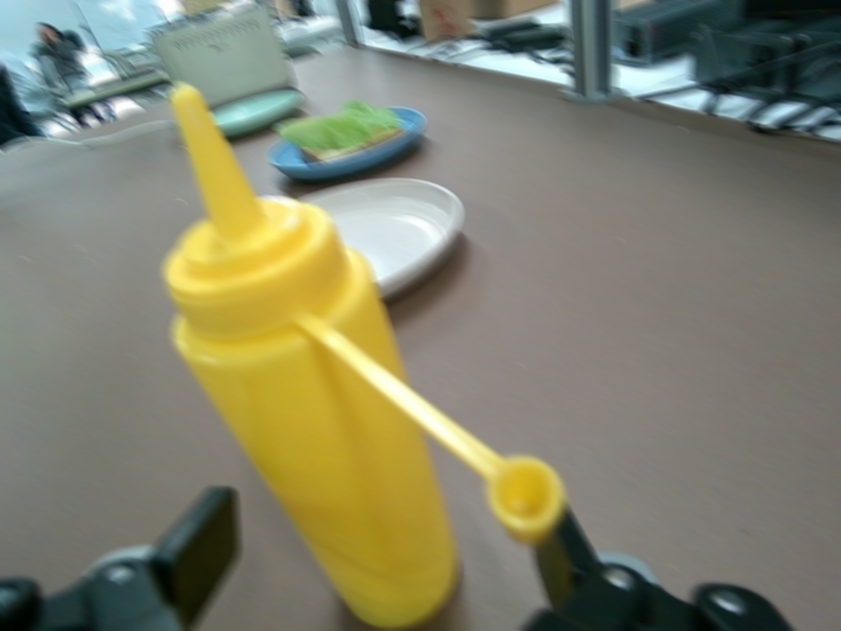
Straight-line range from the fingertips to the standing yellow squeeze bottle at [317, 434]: 0.059 meters.
